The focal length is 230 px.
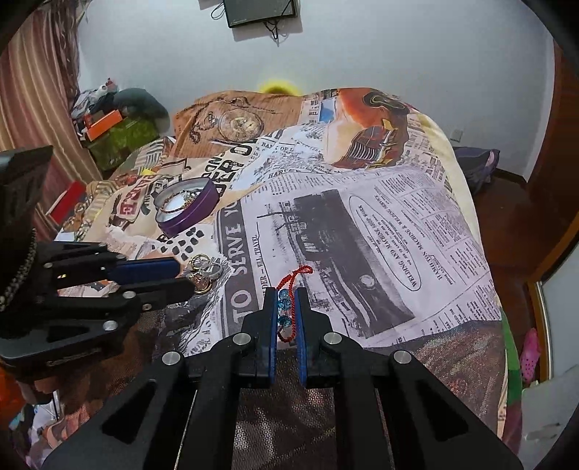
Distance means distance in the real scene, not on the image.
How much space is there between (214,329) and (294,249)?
0.331 feet

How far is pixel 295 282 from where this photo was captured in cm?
17.8

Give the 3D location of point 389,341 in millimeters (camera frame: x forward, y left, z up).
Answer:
(130, -69, -71)

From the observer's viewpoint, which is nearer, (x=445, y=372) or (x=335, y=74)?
(x=445, y=372)

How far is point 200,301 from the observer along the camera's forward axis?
0.531 ft

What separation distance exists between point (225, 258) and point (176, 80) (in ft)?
5.517

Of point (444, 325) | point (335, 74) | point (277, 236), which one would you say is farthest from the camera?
point (335, 74)

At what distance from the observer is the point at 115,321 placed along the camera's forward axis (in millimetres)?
82

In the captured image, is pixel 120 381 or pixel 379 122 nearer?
pixel 120 381

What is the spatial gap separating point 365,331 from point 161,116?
1923 mm

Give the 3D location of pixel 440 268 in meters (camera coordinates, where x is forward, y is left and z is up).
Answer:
(0.174, -0.140, -0.030)

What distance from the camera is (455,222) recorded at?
21.2cm

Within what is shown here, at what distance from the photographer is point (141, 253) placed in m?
0.268

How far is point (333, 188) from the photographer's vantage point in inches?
10.34

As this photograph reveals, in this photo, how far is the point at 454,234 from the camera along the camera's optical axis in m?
0.198

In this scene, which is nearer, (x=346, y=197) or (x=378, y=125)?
(x=346, y=197)

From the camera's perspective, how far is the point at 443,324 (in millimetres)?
137

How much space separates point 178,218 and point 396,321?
26.4cm

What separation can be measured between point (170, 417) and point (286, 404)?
0.081m

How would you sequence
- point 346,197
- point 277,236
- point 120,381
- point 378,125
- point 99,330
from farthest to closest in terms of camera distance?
point 378,125 → point 346,197 → point 277,236 → point 120,381 → point 99,330

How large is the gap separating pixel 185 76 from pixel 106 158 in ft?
2.817

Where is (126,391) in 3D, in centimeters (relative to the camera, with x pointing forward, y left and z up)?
(4.3, 5.0, -4.9)

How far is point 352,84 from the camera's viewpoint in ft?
3.605
